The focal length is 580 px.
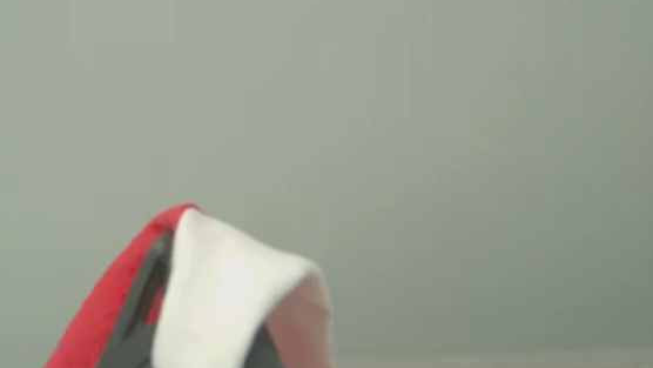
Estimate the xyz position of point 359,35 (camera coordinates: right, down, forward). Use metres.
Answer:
(0.028, -0.134, 0.560)

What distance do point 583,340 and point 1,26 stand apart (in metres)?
0.688

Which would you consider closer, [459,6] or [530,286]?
[459,6]

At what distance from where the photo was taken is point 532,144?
1.978 feet

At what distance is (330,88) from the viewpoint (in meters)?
0.578

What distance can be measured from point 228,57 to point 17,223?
323 millimetres

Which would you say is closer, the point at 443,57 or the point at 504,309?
the point at 443,57

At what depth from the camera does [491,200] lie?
0.622 m

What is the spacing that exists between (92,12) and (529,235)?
485mm

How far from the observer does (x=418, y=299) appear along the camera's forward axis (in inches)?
26.07

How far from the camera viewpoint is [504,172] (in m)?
0.613

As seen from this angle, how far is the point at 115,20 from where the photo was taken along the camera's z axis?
0.543 meters

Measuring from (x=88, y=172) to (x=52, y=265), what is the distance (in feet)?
0.459

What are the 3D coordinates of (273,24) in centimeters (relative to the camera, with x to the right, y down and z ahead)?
(-5.0, -14.8, 55.2)

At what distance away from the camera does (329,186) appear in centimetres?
61.4

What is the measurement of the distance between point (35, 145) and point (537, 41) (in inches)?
19.60

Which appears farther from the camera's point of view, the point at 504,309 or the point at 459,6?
the point at 504,309

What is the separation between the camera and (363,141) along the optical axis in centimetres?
59.8

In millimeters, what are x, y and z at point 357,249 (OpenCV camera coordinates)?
(32, 71, 641)

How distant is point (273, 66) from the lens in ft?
1.860

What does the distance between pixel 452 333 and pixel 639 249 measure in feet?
0.628
